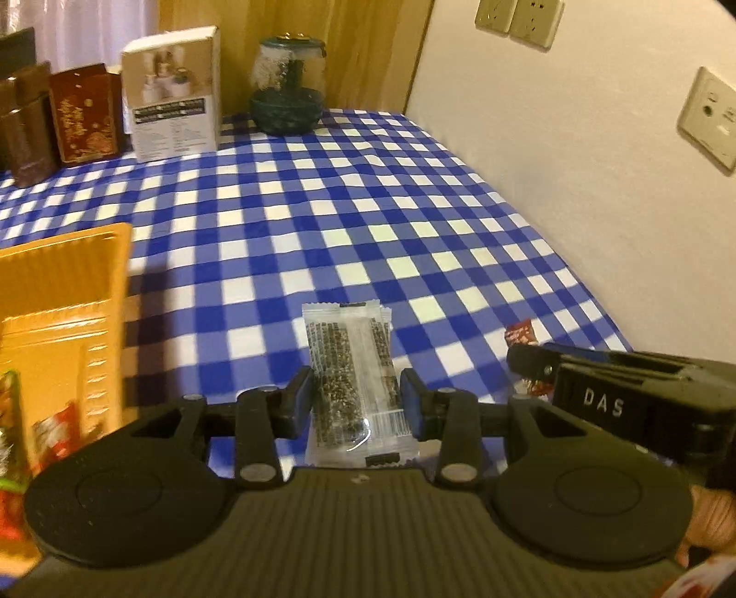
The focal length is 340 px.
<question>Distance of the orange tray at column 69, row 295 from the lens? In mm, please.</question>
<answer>237 millimeters from the camera.</answer>
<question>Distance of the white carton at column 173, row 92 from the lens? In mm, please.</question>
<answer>363 millimeters from the camera.</answer>
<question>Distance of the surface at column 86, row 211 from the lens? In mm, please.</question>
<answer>331 millimeters from the camera.</answer>
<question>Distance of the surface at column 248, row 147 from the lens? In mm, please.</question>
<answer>470 millimeters from the camera.</answer>
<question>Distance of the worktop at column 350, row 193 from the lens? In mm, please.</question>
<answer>428 millimeters from the camera.</answer>
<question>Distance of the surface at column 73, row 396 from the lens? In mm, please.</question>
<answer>192 millimeters from the camera.</answer>
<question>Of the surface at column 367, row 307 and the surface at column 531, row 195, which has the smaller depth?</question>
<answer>The nearer one is the surface at column 367, row 307.</answer>
